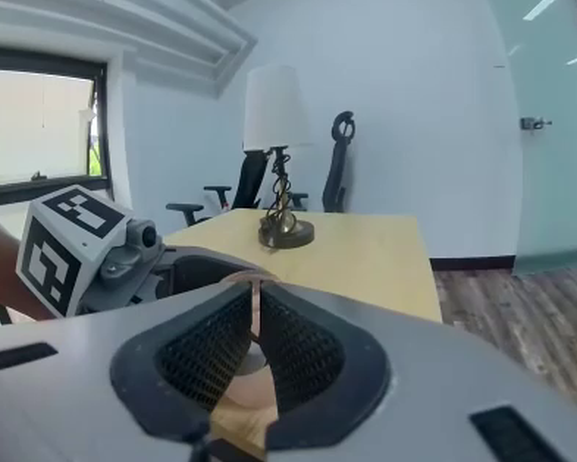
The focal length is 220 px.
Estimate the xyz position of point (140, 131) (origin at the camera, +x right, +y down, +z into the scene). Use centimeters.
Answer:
(-99.1, -63.0, 117.1)

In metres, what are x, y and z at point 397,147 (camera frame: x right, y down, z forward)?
(0.752, -0.528, 1.381)

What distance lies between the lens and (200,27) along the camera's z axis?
3.604ft

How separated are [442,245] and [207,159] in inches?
77.55

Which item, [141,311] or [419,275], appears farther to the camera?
[419,275]

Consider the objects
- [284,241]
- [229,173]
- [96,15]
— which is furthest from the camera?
[229,173]

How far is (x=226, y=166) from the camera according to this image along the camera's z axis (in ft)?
6.359

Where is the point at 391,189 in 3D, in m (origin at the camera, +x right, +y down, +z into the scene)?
(0.722, -0.260, 1.498)

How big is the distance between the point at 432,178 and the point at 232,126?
1.657 metres

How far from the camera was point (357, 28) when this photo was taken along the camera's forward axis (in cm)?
115.2

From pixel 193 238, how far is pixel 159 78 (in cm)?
147.7

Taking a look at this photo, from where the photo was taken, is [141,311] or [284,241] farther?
[284,241]

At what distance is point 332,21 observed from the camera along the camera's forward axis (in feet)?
3.884

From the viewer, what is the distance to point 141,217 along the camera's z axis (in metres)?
1.272

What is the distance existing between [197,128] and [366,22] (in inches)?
62.32

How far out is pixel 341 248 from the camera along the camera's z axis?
0.452 m

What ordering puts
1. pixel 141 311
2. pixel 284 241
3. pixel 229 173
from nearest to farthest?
pixel 141 311 → pixel 284 241 → pixel 229 173

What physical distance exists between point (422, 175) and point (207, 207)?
1682mm

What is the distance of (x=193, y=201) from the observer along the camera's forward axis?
170.1 cm

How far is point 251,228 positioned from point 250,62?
172.4 cm

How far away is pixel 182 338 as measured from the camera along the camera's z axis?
0.068 m

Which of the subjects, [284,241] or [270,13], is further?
[270,13]

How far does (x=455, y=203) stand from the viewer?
53.47 inches
